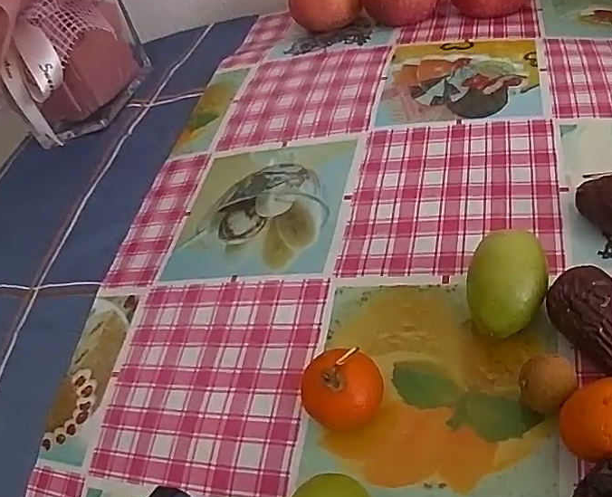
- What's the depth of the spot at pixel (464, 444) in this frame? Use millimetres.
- Roughly 212 mm.
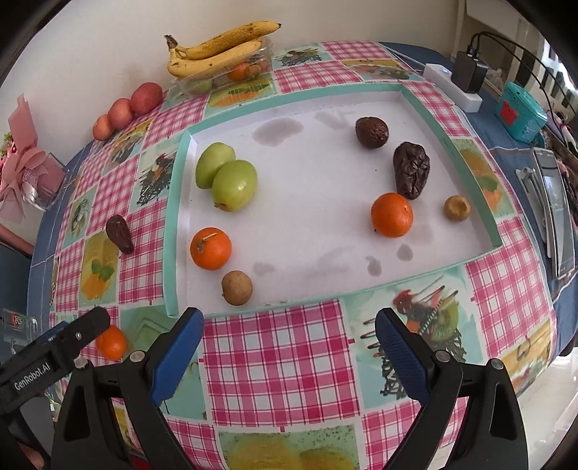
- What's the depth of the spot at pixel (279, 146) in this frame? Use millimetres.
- Roughly 221 mm.
